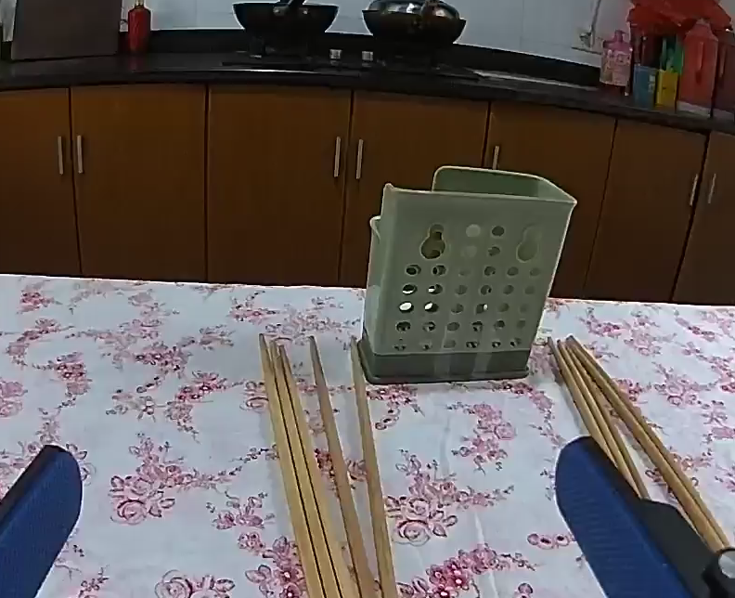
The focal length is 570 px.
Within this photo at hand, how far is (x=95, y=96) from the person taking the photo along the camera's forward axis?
4.310ft

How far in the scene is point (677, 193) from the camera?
1659mm

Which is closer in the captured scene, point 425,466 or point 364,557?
point 364,557

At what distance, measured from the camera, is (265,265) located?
5.248 ft

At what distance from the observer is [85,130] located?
1349 mm

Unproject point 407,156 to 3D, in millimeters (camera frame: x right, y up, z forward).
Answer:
(112, 382, 1512)

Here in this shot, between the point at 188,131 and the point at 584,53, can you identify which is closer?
the point at 188,131

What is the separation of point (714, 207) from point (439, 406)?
5.856ft

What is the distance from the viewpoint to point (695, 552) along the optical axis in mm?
73

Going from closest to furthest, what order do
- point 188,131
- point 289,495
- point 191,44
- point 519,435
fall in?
point 289,495 → point 519,435 → point 188,131 → point 191,44

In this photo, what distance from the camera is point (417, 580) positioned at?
25.4 cm

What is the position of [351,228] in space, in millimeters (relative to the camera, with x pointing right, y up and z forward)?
(-44, 194, 1583)

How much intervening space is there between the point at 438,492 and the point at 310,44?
5.054 ft

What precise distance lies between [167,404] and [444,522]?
19.0 cm

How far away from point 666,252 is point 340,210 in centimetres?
111.1

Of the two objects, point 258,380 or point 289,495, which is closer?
point 289,495

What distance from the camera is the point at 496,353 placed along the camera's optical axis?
41.7 cm

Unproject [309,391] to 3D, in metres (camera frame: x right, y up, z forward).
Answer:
(-0.039, -0.063, 0.389)

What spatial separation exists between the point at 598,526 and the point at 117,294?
0.458 meters

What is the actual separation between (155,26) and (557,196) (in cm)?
183.1

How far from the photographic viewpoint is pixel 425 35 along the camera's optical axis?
1.576m

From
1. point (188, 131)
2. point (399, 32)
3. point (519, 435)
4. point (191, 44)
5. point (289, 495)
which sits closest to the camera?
point (289, 495)

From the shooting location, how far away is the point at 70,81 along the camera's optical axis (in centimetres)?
128.7
